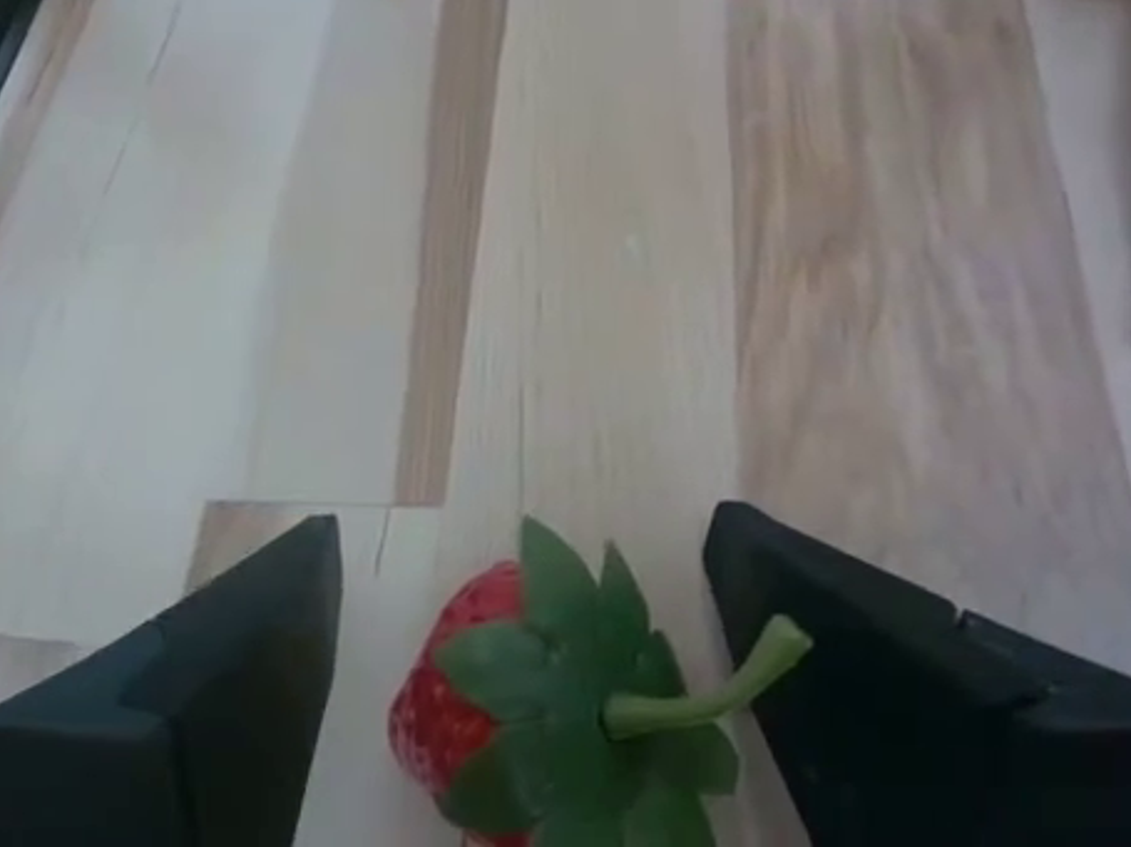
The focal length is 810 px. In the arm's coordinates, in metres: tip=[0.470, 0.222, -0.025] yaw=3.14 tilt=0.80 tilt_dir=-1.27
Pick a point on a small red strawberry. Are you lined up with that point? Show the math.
Small red strawberry: pixel (510, 714)
Going straight down, the gripper lands at: (531, 541)
Offset right in the picture ≈ -0.001 m
Offset up in the picture ≈ -0.023 m
Picture right, in the arm's axes = (cos(yaw), sin(yaw)) = (cos(3.14), sin(3.14)) = (-1.000, 0.002)
Picture up, in the arm's axes = (-sin(yaw), cos(yaw)) = (-0.002, -1.000)
Move = offset right · picture right + offset up · picture up = -0.001 · (-1.000, 0.002) + (-0.023) · (-0.002, -1.000) = (0.001, 0.023) m
New position = tip + move = (0.470, 0.222) + (0.001, 0.023) = (0.471, 0.245) m
Length of the move = √(0.001² + 0.023²) = 0.023 m
Lined up (within 0.02 m)? 0.023 ≥ 0.02, so no
